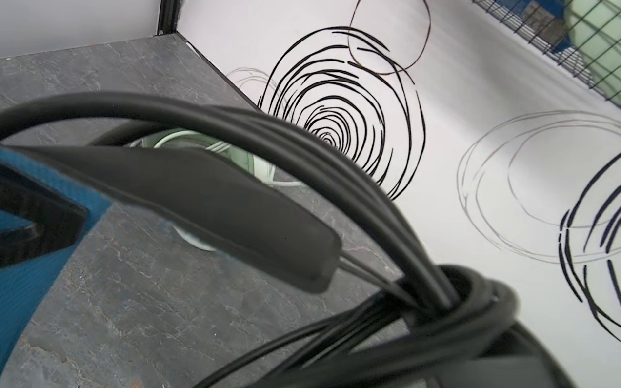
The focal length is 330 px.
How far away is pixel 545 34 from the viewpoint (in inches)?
13.33

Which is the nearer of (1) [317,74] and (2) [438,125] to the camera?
(2) [438,125]

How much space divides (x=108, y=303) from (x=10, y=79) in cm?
35.4

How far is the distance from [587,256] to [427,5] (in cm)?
37.3

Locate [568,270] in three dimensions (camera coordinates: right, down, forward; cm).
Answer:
(33.8, 10.0, 52.7)

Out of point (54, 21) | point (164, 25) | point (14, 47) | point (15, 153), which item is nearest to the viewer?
point (15, 153)

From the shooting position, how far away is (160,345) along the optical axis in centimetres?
29.8

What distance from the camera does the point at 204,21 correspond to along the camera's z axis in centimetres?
68.3

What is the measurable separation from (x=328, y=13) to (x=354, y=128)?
0.177 meters

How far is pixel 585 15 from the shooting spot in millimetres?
281

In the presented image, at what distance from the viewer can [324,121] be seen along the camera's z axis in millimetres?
631

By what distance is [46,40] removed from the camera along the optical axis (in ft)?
1.657

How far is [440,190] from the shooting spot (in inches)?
22.60

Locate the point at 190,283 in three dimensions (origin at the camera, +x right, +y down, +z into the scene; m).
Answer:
(-0.138, 0.097, 0.353)

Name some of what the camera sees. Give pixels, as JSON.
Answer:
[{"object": "black cable", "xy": [337, 191]}]

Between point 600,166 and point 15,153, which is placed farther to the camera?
point 600,166

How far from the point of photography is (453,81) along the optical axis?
0.521 meters

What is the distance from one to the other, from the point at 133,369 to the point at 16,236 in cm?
24.0
